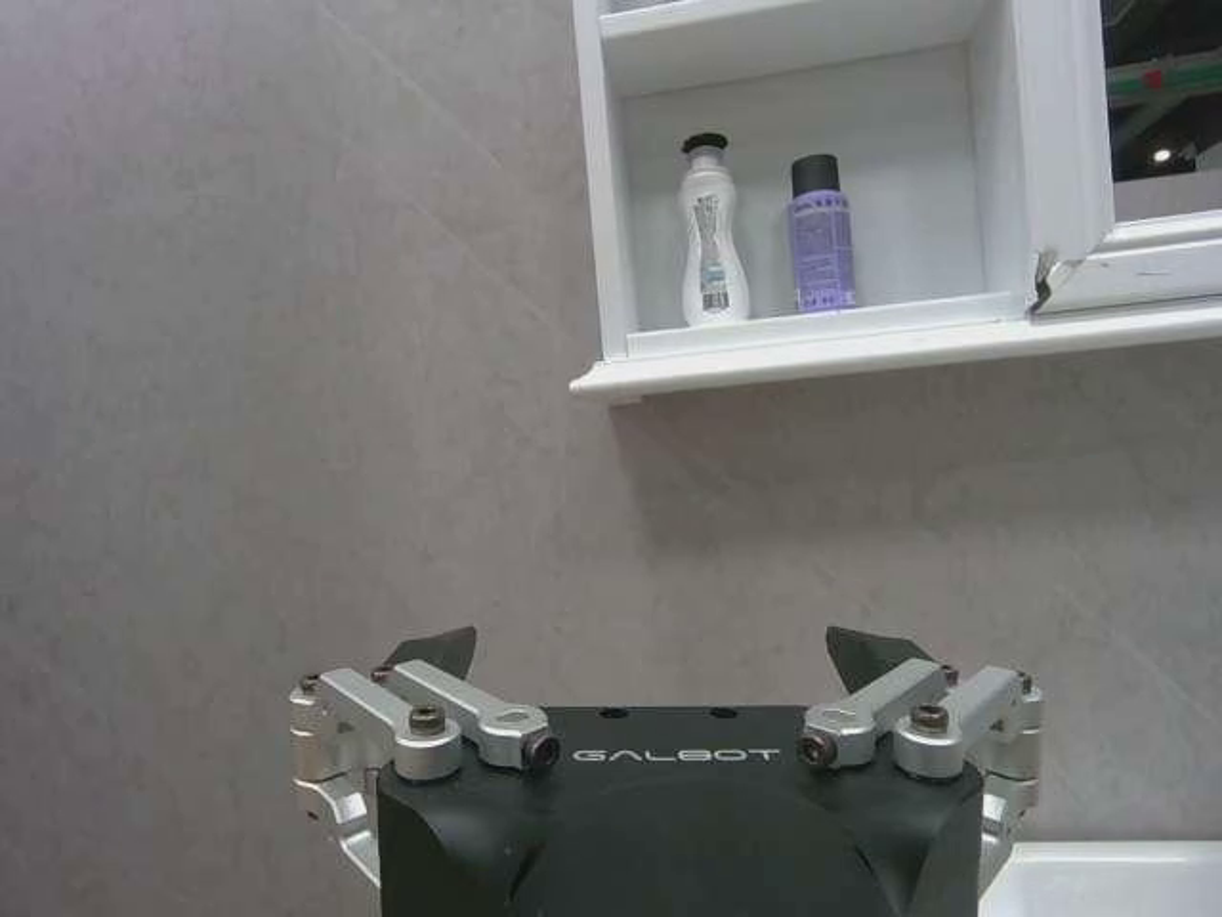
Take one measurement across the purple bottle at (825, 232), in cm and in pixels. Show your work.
Actual span ≈ 4.2 cm
Edge pixels: (792, 235), (851, 231)
Span in pixels = √((851 − 792)² + (235 − 231)²) = 59 px
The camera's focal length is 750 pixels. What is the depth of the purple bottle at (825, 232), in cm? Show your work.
Depth = focal length × actual span ÷ span in pixels = 750 × 4.2 ÷ 59 = 53.4 cm
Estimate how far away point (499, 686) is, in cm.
66.7
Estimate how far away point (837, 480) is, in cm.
60.1
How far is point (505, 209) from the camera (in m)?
0.646
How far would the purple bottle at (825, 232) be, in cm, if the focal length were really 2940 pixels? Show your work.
Depth = focal length × actual span ÷ span in pixels = 2940 × 4.2 ÷ 59 = 209.3 cm
